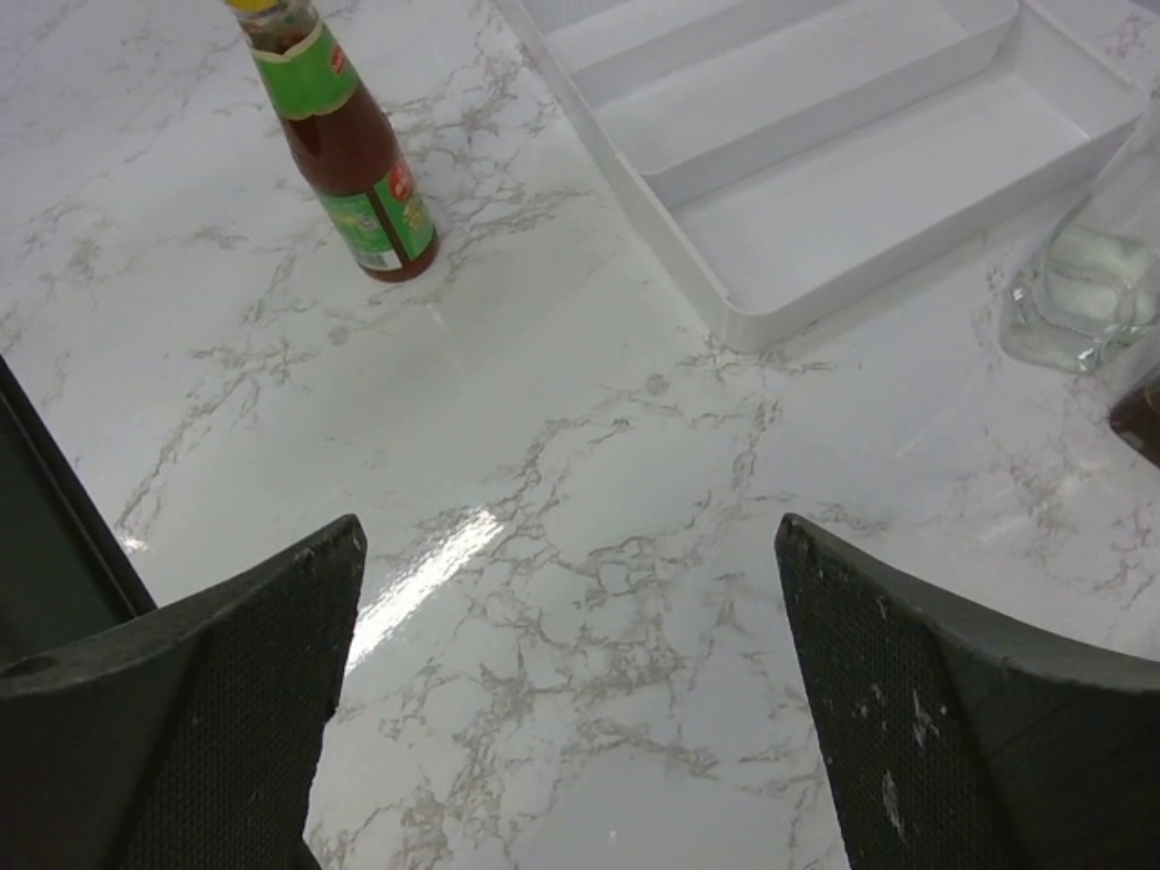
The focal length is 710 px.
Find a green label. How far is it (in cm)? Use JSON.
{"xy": [312, 80], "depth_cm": 30.9}
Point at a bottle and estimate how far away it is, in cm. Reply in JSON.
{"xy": [345, 145], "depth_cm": 34.0}
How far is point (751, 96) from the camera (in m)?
0.461
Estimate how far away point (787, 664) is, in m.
0.335
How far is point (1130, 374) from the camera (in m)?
0.371
